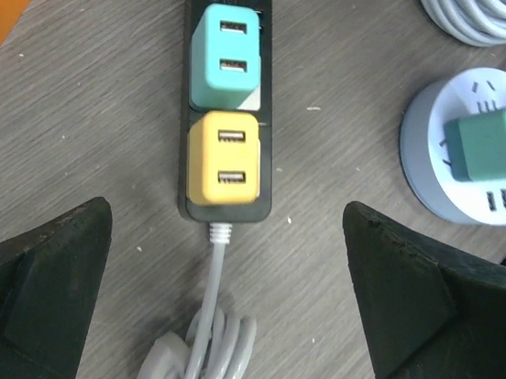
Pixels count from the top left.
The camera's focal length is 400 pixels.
If a tracker's offset is estimated x minus true x (rightward positive), and it put the estimate on the yellow plug near (223, 140) when the truth was the teal plug near (496, 140), is the offset negative or positive? Return JSON.

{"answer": "negative"}

Where would you grab the teal plug near (496, 140), its left or right side, to pull it in toward the middle of the image? Return JSON.

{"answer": "left"}

